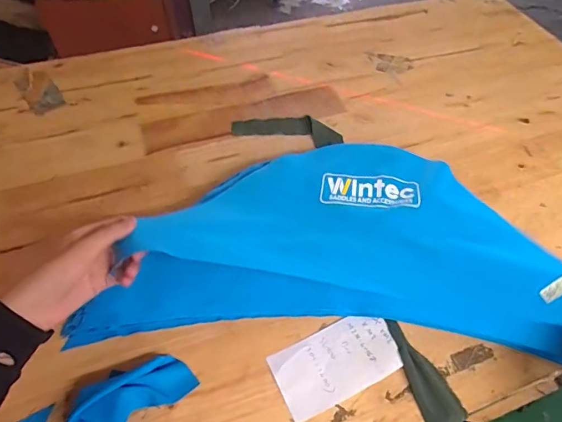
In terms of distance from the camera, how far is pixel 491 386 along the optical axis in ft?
1.428

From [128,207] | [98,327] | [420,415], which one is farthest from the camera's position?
[128,207]

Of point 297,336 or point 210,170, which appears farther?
point 210,170

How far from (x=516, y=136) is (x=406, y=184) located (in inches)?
11.56

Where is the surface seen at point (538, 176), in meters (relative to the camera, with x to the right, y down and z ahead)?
(0.402, -0.053, 0.619)

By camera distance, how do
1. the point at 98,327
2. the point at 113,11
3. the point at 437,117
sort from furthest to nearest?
the point at 113,11
the point at 437,117
the point at 98,327

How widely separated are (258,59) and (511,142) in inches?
19.00

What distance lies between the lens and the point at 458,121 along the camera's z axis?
69.5 cm

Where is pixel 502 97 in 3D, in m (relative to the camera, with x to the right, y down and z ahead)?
(0.411, -0.210, 0.737)

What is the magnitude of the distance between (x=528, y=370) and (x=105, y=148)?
64.8cm

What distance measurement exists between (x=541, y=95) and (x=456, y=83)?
15.5cm

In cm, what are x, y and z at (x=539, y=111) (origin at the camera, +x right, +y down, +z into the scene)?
(46.5, -17.9, 71.2)

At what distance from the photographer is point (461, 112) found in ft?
2.339

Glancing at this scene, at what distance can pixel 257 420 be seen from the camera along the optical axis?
1.388 ft

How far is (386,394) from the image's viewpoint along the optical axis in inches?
17.11

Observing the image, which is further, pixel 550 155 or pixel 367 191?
pixel 550 155

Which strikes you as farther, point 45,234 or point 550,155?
point 550,155

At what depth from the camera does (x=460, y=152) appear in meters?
0.648

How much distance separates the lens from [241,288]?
483mm

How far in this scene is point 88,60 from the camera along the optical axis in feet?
2.585

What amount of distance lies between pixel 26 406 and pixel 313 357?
0.966ft

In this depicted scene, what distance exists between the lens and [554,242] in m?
0.545

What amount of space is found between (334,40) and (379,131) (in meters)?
0.264
